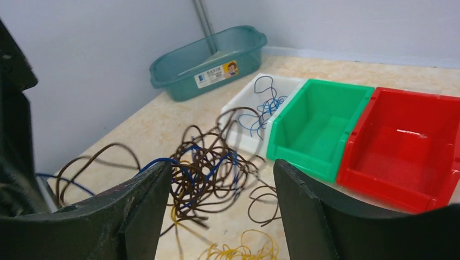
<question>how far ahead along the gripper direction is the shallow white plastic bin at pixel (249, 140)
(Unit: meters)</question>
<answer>approx. 0.191 meters</answer>
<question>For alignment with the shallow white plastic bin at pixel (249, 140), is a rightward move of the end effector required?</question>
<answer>yes</answer>
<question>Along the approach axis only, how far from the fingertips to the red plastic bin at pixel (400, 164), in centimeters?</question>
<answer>approx. 11.4 centimeters</answer>
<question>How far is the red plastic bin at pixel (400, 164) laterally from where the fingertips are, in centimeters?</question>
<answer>right: 27.1 centimeters</answer>
